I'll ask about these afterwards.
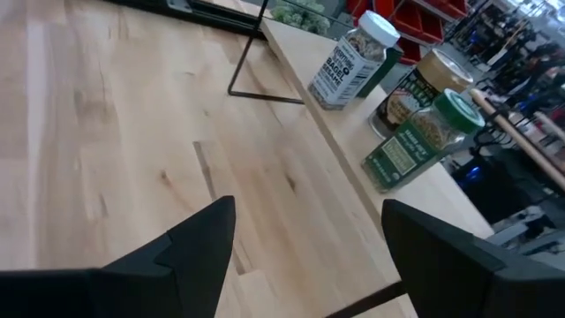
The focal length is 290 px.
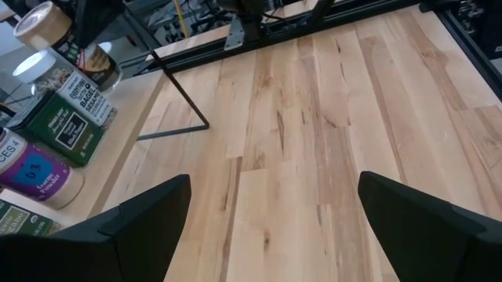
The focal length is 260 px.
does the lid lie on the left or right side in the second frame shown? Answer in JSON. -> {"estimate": "left"}
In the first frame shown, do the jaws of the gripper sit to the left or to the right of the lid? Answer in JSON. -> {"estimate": "left"}
